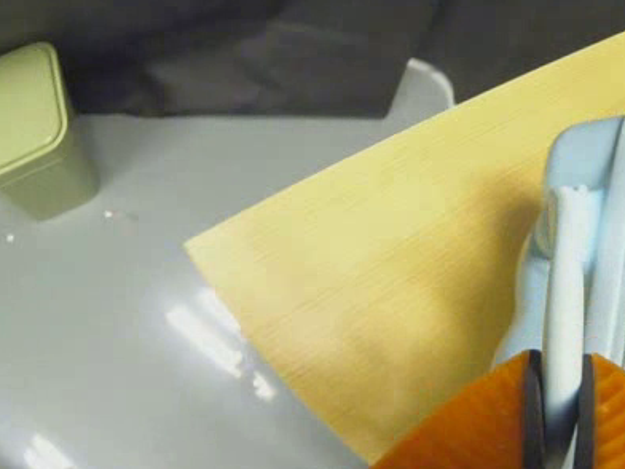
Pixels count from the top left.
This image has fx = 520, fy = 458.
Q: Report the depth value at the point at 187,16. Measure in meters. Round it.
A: Approximately 0.75 meters.
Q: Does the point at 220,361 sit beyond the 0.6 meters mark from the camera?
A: Yes.
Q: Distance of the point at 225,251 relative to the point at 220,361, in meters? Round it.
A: Approximately 0.67 meters.
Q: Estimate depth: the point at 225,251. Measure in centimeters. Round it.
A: Approximately 29 centimeters.
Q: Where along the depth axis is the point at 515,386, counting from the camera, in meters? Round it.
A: Approximately 0.12 meters.
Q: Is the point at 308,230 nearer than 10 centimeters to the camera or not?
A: No.
